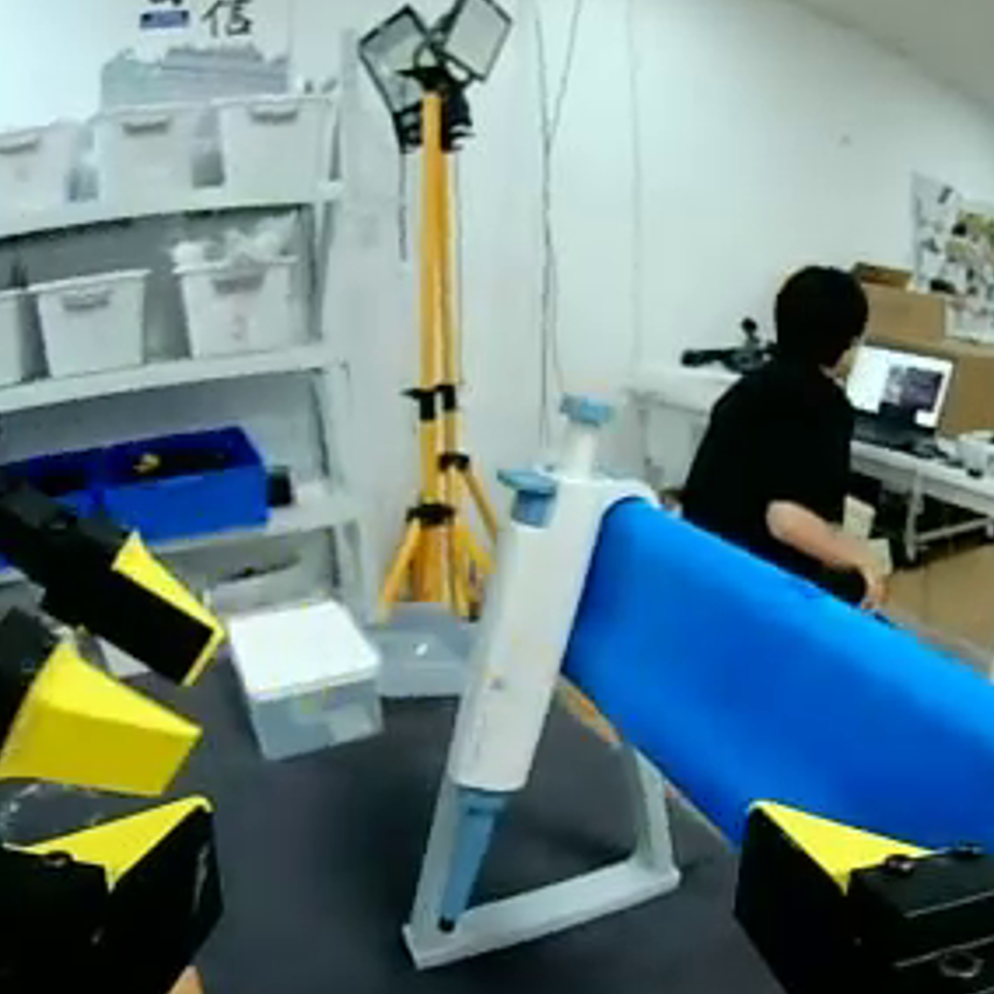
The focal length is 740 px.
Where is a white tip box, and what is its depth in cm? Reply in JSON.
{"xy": [309, 663], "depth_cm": 55.8}
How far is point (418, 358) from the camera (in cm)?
240.5
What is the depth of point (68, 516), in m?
0.185
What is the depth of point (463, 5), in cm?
131.7
